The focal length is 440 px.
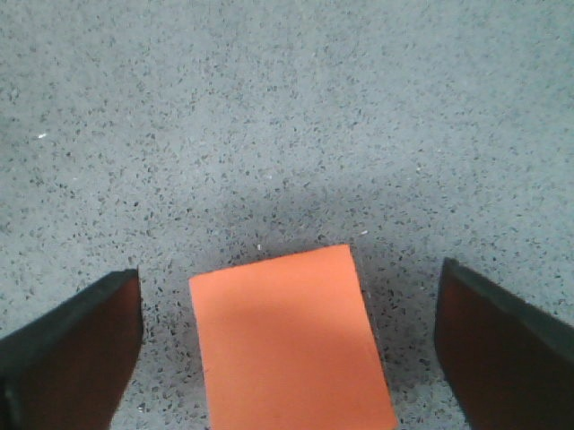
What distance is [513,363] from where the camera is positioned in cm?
7.9

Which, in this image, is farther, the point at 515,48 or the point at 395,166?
the point at 515,48

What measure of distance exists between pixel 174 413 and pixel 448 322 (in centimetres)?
13.8

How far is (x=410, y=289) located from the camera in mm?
220

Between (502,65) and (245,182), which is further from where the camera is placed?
(502,65)

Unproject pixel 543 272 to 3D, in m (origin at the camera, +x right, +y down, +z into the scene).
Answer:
(0.133, 0.040, 0.230)

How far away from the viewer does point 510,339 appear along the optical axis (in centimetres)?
8.0

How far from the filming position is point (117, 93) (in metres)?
0.247

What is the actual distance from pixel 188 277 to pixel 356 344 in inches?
3.74

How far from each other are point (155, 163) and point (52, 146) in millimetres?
53

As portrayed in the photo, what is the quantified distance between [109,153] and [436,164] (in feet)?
0.584

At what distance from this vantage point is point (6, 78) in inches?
9.58

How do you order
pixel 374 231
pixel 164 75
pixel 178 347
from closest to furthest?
pixel 178 347 < pixel 374 231 < pixel 164 75

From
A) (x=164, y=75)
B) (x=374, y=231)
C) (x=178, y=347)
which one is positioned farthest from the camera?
(x=164, y=75)

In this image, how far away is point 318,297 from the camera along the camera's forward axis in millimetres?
153

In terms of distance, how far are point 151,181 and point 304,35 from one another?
0.132 m

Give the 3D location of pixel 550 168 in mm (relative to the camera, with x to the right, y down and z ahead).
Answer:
(151, -15, 255)

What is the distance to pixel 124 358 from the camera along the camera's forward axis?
0.312 feet

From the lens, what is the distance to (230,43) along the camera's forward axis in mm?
268

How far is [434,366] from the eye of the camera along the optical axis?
0.207 m

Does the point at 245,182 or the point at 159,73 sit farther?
the point at 159,73

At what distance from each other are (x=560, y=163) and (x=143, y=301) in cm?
24.0

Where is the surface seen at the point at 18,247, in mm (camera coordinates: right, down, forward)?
(-127, 25, 209)
